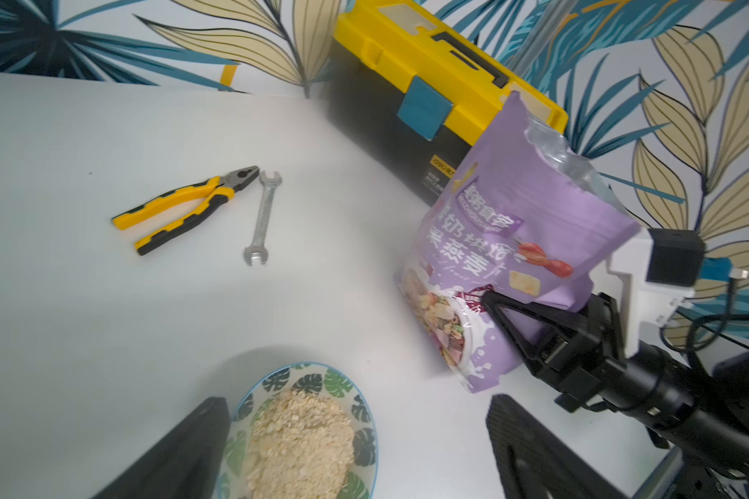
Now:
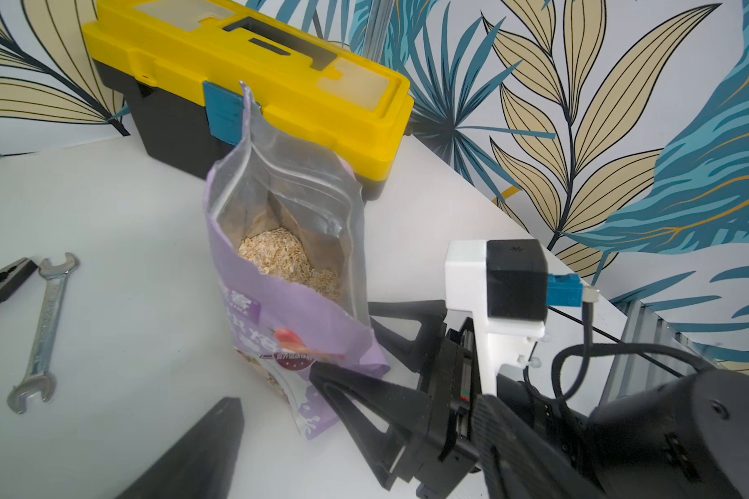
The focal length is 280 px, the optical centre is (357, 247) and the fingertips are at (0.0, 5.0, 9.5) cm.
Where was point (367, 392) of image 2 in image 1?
[536, 308]
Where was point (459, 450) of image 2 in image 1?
[606, 366]
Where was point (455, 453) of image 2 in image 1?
[601, 368]
